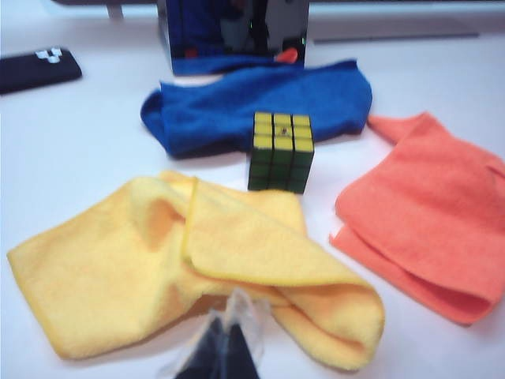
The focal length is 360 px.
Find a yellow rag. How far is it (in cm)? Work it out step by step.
Location: (174, 240)
Endpoints: (9, 260), (355, 274)
Size in pixels = sqrt((355 - 9)^2 + (274 - 260)^2) = 346 px
True size ≈ 25.3 cm
Distance = focal length * true size / size in pixels = 360 * 25.3 / 346 = 26.3 cm
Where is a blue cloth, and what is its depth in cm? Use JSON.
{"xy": [203, 120], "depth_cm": 38.2}
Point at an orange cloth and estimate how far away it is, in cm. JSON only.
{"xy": [423, 216], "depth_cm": 34.4}
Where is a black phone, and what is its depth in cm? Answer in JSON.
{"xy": [41, 67], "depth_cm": 46.1}
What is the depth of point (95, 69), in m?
0.491
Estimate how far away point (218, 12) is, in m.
0.487
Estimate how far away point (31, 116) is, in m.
0.404
